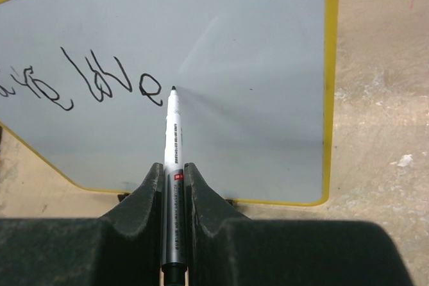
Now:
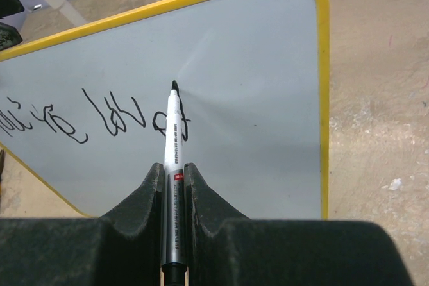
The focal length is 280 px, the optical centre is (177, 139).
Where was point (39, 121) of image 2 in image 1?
[21, 85]
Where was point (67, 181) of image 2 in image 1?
[57, 152]
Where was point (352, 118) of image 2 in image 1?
[362, 89]
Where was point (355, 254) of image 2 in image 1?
on the gripper
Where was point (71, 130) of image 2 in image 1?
[55, 96]
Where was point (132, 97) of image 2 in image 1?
[115, 57]
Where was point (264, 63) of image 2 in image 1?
[260, 12]
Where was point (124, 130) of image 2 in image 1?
[110, 95]
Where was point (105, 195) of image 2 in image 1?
[97, 166]
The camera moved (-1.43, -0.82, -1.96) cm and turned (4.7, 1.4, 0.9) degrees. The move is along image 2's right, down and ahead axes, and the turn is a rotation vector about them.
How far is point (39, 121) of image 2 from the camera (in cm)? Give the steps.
Same point in image 1: (21, 85)
Lens distortion: small
Corrected for the turn = (21, 85) rotated by (-4.7, -1.4, -0.9) degrees = (13, 110)
Disparity in x = 13 - 39 = -26 px
Pixels from centre = 13 - 177 = -164 px
Depth = (focal length * move right - pixels from centre * move ahead) / disparity = (280 * (-1.43) - (-164) * (-1.96)) / (-26) = (-400.4 - 321.44) / (-26) = -721.84 / (-26) = 27.8 cm
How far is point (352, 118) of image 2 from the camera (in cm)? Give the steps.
Same point in image 1: (362, 89)
Lens distortion: small
Corrected for the turn = (362, 89) rotated by (-4.7, -1.4, -0.9) degrees = (350, 110)
Disparity in y = 110 - 118 = -8 px, too small to triangulate
Estimated depth: about 35.6 cm
